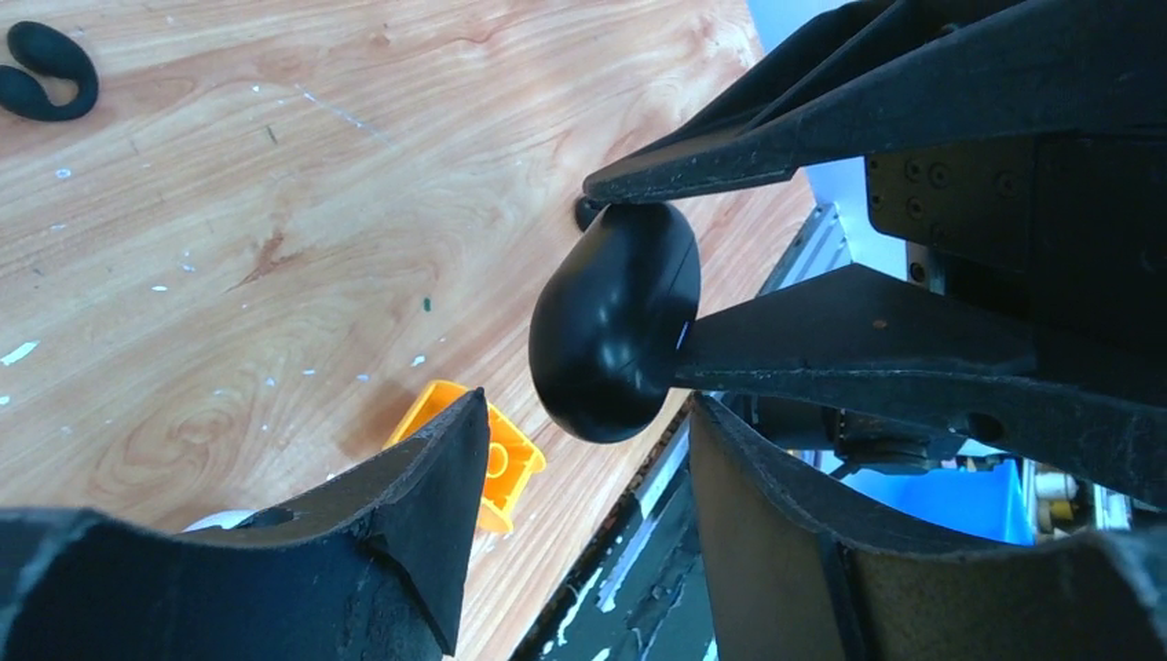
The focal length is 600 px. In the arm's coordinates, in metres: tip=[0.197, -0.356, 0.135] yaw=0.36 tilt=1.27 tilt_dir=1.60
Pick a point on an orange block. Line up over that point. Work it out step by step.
Orange block: pixel (516, 460)
Where the gripper would land: (356, 428)
Error right in the image ≈ 0.049 m
Error up in the image ≈ -0.011 m
Image right, in the arm's axes = (cos(yaw), sin(yaw)) = (cos(0.36), sin(0.36)) = (0.936, 0.352)
Image up, in the arm's axes = (-sin(yaw), cos(yaw)) = (-0.352, 0.936)
Move = error right × image right + error up × image up = 0.049 × (0.936, 0.352) + (-0.011) × (-0.352, 0.936) = (0.050, 0.007) m
Goal = tip + move = (0.197, -0.356) + (0.050, 0.007) = (0.247, -0.349) m
Distance to move = √(0.050² + 0.007²) = 0.050 m
Lined up before the move (within 0.02 m)? 0.050 ≥ 0.02, so no
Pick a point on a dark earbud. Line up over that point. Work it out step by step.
Dark earbud: pixel (46, 51)
Where the gripper would land: (356, 428)
Error right in the image ≈ -0.109 m
Error up in the image ≈ 0.098 m
Image right, in the arm's axes = (cos(yaw), sin(yaw)) = (cos(0.36), sin(0.36)) = (0.936, 0.352)
Image up, in the arm's axes = (-sin(yaw), cos(yaw)) = (-0.352, 0.936)
Move = error right × image right + error up × image up = -0.109 × (0.936, 0.352) + 0.098 × (-0.352, 0.936) = (-0.137, 0.053) m
Goal = tip + move = (0.197, -0.356) + (-0.137, 0.053) = (0.060, -0.303) m
Distance to move = √((-0.137)² + 0.053²) = 0.147 m
Lined up before the move (within 0.02 m)? 0.147 ≥ 0.02, so no
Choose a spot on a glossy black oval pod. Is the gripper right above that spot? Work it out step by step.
Glossy black oval pod: pixel (614, 316)
Where the gripper would land: (356, 428)
Error right in the image ≈ -0.026 m, after correcting for the viewing angle (in raw pixels, the point is right of the landing spot)
Error up in the image ≈ 0.013 m
Image right, in the arm's axes = (cos(yaw), sin(yaw)) = (cos(0.36), sin(0.36)) = (0.936, 0.352)
Image up, in the arm's axes = (-sin(yaw), cos(yaw)) = (-0.352, 0.936)
Move = error right × image right + error up × image up = -0.026 × (0.936, 0.352) + 0.013 × (-0.352, 0.936) = (-0.029, 0.003) m
Goal = tip + move = (0.197, -0.356) + (-0.029, 0.003) = (0.168, -0.353) m
Distance to move = √((-0.029)² + 0.003²) = 0.029 m
Lined up (within 0.02 m)? 0.029 ≥ 0.02, so no
